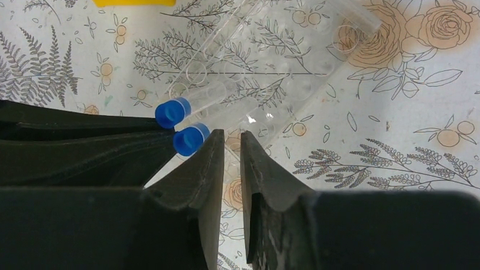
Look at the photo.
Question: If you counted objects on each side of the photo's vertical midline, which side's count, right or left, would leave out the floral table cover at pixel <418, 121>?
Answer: left

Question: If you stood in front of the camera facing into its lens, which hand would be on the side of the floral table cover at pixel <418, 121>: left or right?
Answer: left

